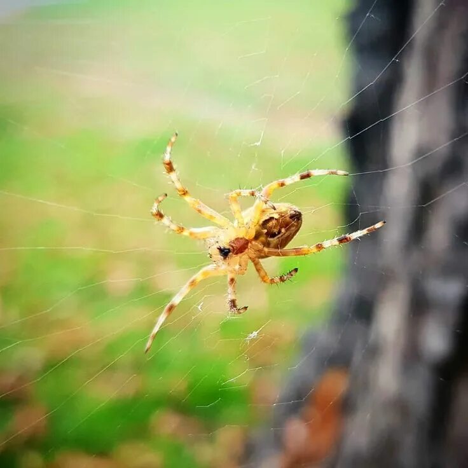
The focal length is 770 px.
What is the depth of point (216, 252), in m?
0.095
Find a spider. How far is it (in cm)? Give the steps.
Position in the image: (244, 235)
Opposite edges: (172, 229), (383, 222)
Size in pixels = √((383 − 172)² + (229 − 222)²) = 211 px
Real size ≈ 2.6 cm
Distance = focal length × real size / size in pixels = 770 × 2.6 / 211 = 9.5 cm
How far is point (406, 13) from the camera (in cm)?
9.8
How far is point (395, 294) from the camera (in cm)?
10.4
